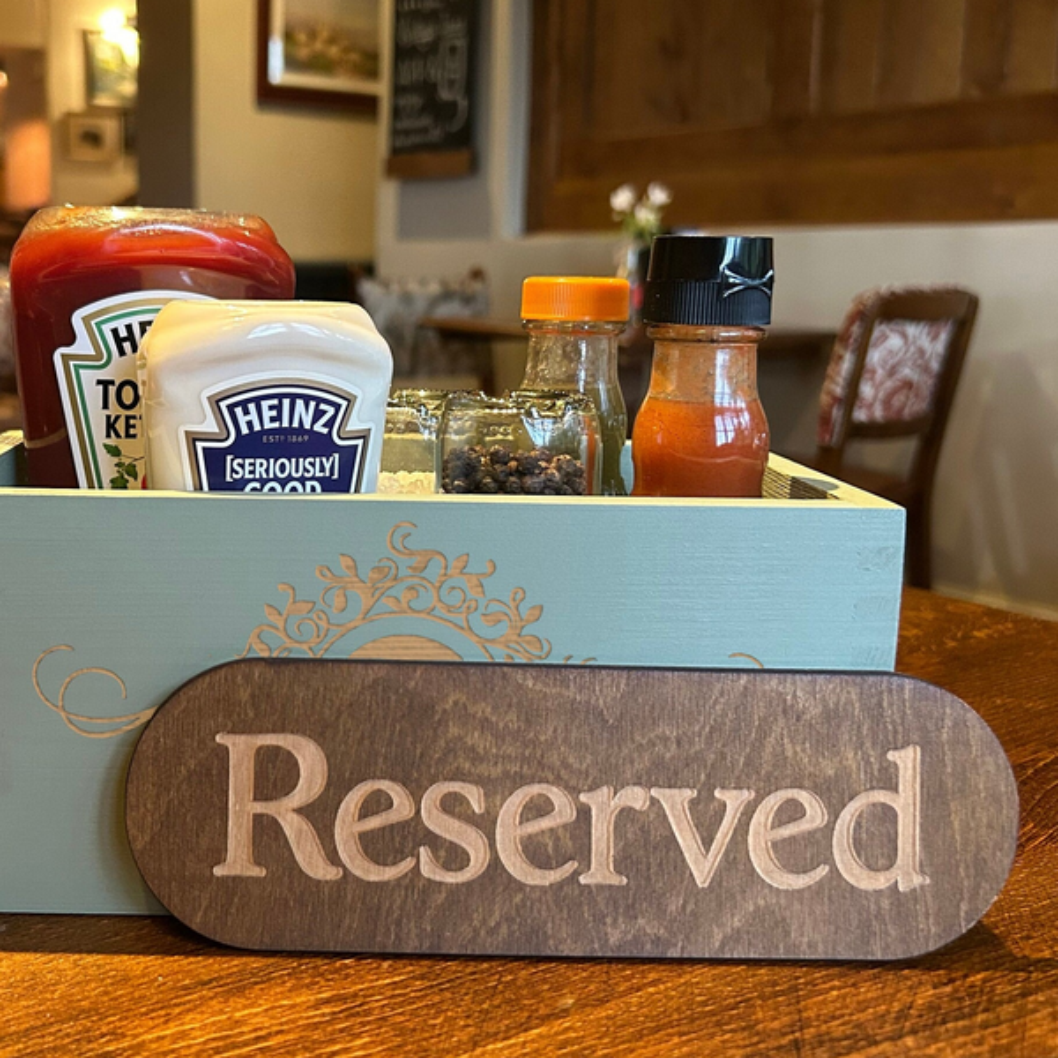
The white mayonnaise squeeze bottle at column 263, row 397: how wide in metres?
Best guess: 0.07 m.
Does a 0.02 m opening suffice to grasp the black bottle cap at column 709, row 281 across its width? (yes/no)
no
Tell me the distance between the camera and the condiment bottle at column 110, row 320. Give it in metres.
About 0.61 m.
